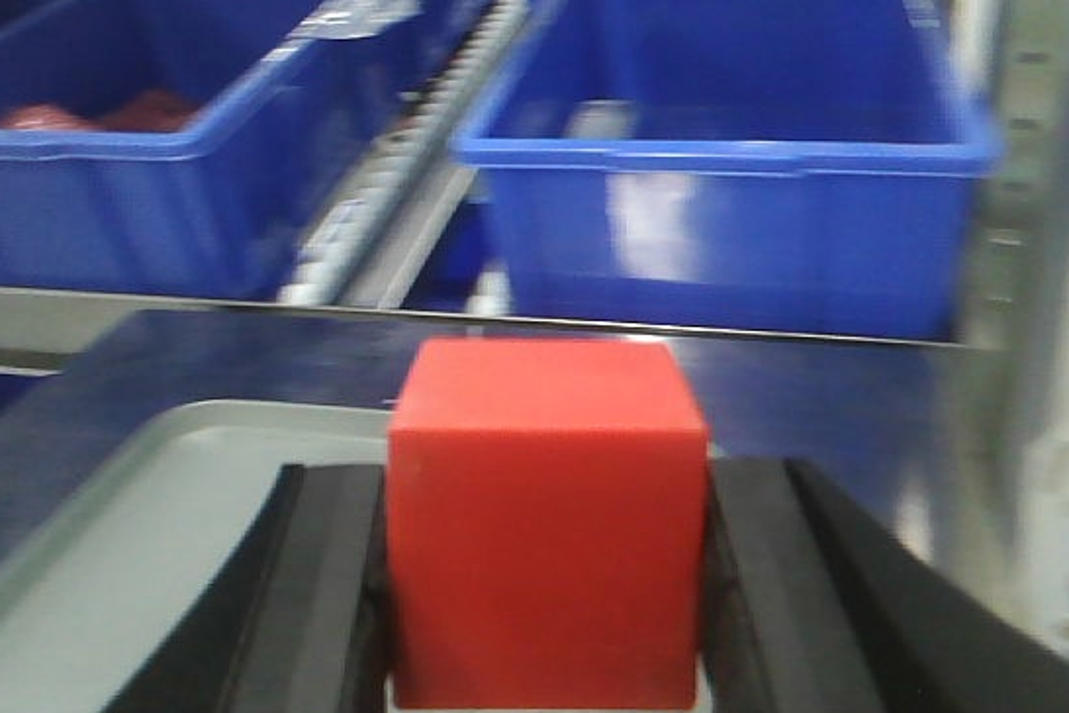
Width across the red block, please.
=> ~3.3 cm
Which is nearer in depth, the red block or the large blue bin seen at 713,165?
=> the red block
